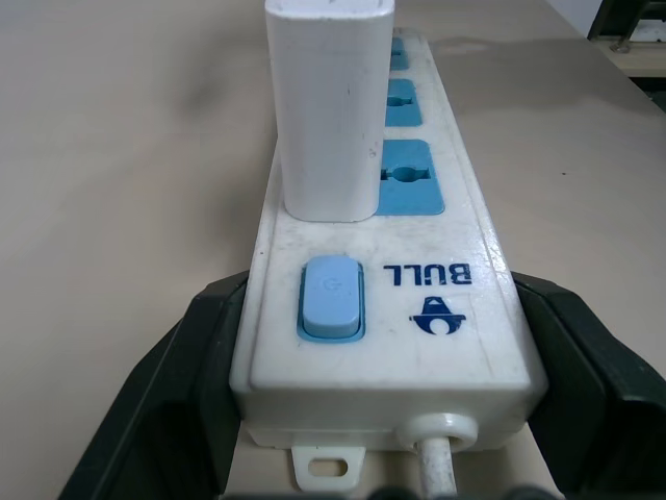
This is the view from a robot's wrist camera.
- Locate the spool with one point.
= spool not visible
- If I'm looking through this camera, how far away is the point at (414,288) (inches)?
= 3.3
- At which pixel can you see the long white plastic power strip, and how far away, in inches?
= (437,261), 3.5 inches
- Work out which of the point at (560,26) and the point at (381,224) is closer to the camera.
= point at (381,224)
